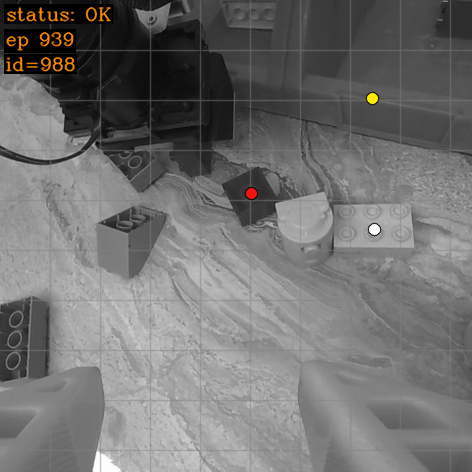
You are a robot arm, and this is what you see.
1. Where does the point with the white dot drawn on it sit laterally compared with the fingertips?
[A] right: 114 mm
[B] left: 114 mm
[A]
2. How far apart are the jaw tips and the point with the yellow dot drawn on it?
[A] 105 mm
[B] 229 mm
[B]
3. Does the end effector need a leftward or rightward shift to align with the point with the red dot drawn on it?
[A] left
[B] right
[B]
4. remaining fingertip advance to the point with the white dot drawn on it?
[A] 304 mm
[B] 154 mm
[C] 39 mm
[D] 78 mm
[B]
